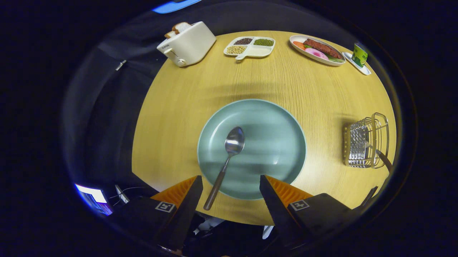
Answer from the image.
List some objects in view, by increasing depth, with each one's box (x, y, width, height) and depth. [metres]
1. light green plate: [197, 99, 109, 101]; 0.209 m
2. metal spoon: [204, 126, 41, 84]; 0.228 m
3. white divided tray: [223, 36, 53, 24]; 0.274 m

